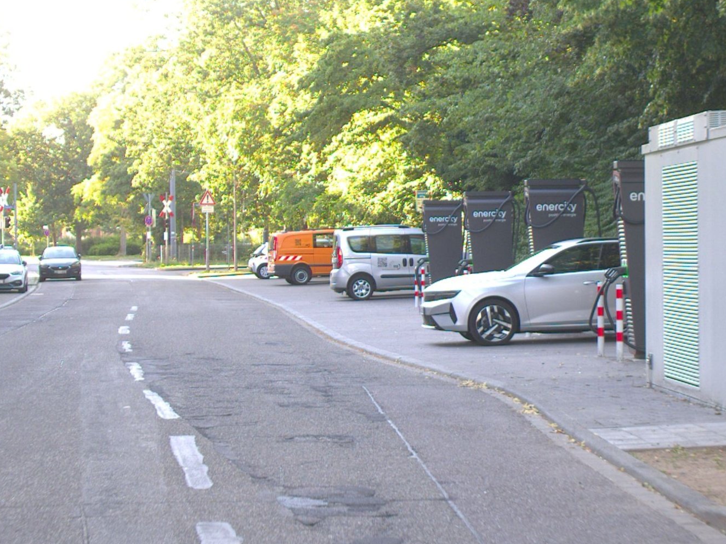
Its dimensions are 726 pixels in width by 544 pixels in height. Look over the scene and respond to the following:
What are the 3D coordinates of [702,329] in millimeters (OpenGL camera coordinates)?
(2995, -504, -16624)

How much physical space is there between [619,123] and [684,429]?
26.1 m

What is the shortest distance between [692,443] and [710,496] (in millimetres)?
2625

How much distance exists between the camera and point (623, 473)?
1214 centimetres

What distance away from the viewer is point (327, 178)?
250 ft

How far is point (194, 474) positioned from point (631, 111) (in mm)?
28788

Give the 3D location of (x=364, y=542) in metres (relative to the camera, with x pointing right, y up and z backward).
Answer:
(0.01, -1.34, -9.34)

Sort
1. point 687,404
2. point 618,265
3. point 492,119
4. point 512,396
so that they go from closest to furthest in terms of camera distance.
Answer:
1. point 687,404
2. point 512,396
3. point 618,265
4. point 492,119

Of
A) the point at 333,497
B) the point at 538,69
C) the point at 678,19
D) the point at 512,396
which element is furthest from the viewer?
the point at 538,69

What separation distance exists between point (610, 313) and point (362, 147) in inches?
1528

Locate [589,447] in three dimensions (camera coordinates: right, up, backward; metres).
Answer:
(1.64, -1.27, -13.65)

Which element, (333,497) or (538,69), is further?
(538,69)

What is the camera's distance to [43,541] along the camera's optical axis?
931 centimetres

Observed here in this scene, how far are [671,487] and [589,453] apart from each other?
210 centimetres

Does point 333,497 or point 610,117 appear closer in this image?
point 333,497

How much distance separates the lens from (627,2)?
94.0ft

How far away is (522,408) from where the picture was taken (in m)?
16.8

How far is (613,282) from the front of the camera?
85.7 ft

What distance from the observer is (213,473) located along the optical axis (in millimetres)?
12007

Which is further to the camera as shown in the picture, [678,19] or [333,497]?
[678,19]

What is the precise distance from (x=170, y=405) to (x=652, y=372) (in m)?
5.80

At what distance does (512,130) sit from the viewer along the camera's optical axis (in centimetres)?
4282

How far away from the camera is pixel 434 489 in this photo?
11.3 meters
